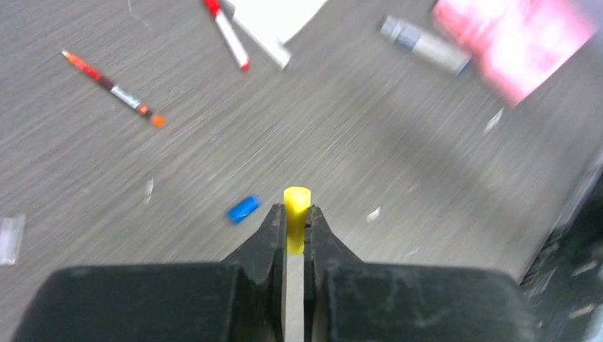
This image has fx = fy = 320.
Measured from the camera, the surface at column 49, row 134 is 30.0 cm away.
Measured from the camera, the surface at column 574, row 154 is 52.9 cm away.
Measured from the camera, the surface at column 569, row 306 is 42.3 cm away.
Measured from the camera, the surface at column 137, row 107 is 33.3 cm away.
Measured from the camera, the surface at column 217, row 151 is 34.6 cm away.
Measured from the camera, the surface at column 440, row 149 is 44.3 cm away.
